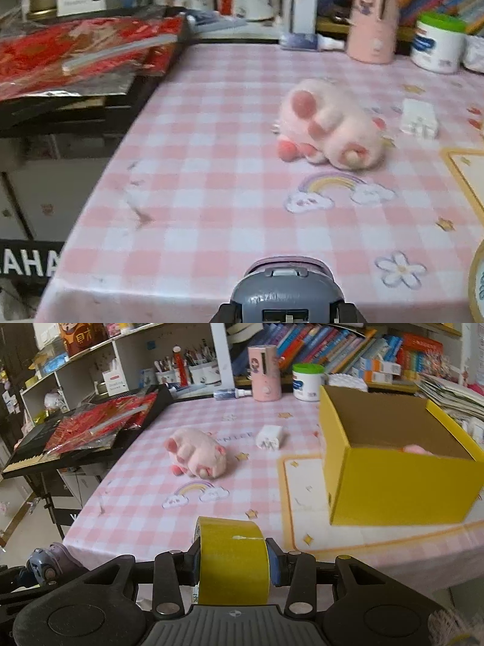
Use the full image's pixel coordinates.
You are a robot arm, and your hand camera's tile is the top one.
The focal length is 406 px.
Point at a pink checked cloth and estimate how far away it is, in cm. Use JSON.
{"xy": [204, 193], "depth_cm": 36.8}
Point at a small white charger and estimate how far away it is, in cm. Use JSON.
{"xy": [418, 118], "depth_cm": 47.0}
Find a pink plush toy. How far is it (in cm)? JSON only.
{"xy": [331, 123], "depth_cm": 37.2}
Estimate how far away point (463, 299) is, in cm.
29.0
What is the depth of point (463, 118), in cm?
54.1
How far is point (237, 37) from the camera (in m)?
0.784
